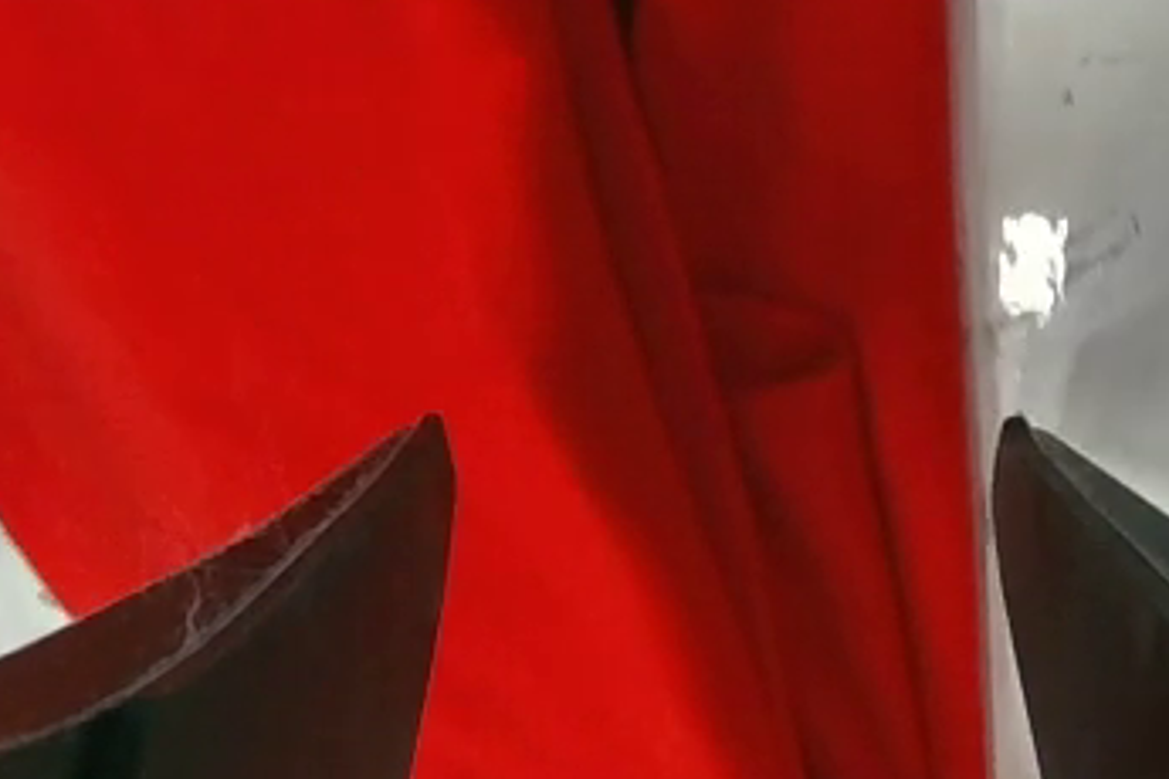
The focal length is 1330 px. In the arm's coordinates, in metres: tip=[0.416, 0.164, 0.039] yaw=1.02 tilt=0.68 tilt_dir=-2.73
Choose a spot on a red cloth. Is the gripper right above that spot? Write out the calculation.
Red cloth: pixel (428, 18)
Spot straight below the gripper: (787, 400)
Error right in the picture ≈ -0.033 m
Error up in the picture ≈ 0.046 m
Picture right, in the arm's axes = (cos(yaw), sin(yaw)) = (cos(1.02), sin(1.02)) = (0.523, 0.852)
Picture up, in the arm's axes = (-sin(yaw), cos(yaw)) = (-0.852, 0.523)
Move = error right × picture right + error up × picture up = -0.033 × (0.523, 0.852) + 0.046 × (-0.852, 0.523) = (-0.056, -0.004) m
New position = tip + move = (0.416, 0.164) + (-0.056, -0.004) = (0.360, 0.160) m
Distance to move = √((-0.056)² + (-0.004)²) = 0.056 m
Lined up (within 0.02 m)? 0.056 ≥ 0.02, so no
